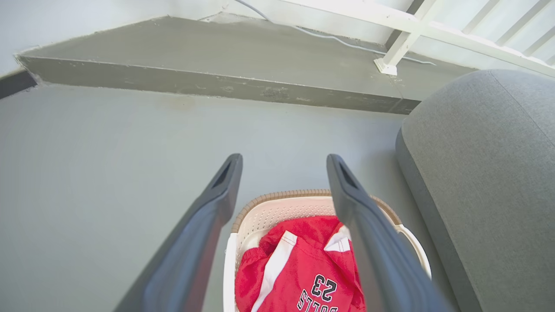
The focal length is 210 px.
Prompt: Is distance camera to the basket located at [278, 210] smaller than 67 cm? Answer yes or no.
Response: Yes.

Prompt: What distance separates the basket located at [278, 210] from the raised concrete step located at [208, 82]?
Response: 37.7 cm.

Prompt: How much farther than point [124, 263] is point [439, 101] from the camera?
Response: 11.0 cm.

